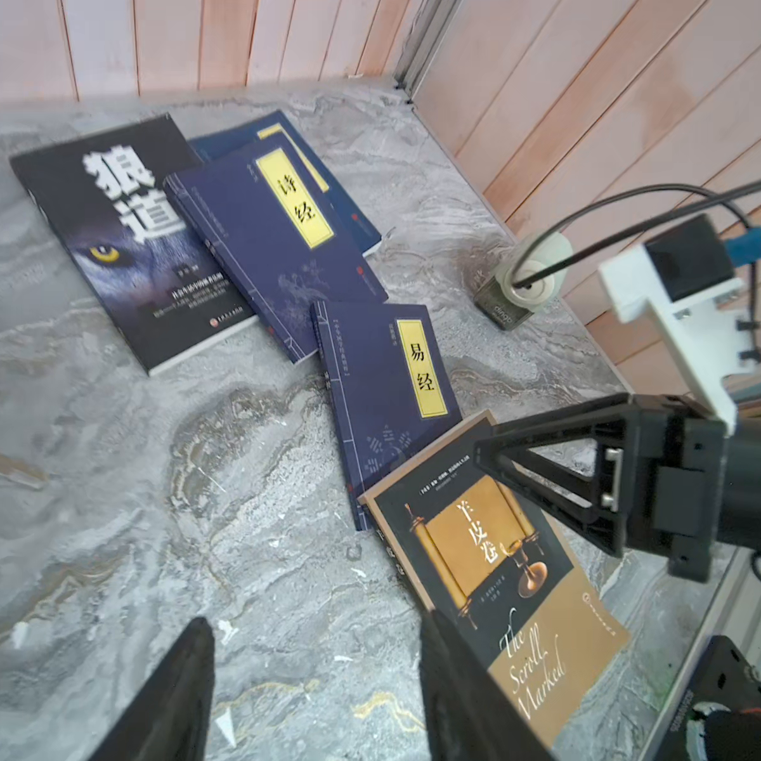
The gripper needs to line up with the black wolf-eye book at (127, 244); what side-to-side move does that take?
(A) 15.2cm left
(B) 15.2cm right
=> A
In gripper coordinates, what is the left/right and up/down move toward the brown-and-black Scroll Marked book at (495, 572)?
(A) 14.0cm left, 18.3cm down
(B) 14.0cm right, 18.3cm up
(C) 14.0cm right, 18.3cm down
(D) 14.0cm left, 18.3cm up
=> C
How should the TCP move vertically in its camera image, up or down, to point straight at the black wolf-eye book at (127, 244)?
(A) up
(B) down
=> A
